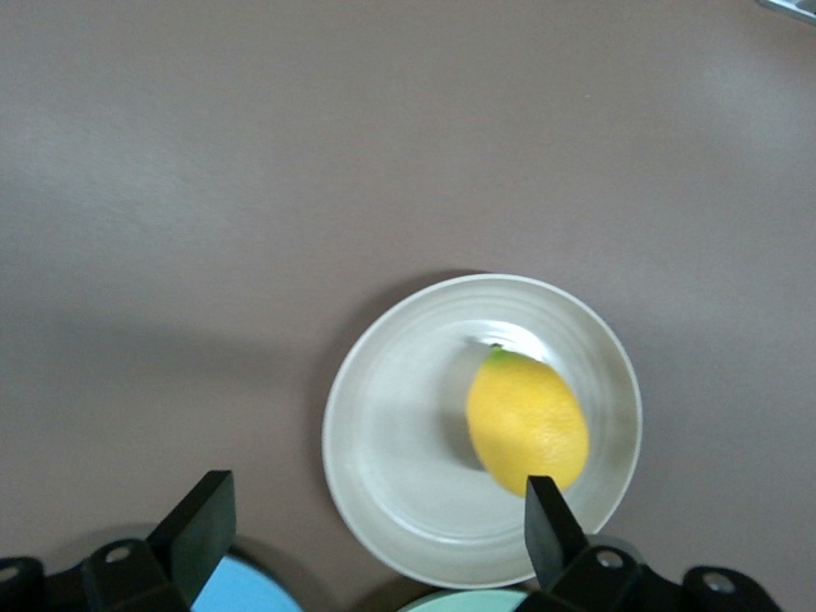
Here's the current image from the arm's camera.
Operator: Which of right or left would make the claim 'the lemon isn't on the gripper's ___' the truth, judging by the camera view?
Robot: left
Operator: Gripper yanks the lemon sideways, camera view: which way does it go, right or left?
Robot: left
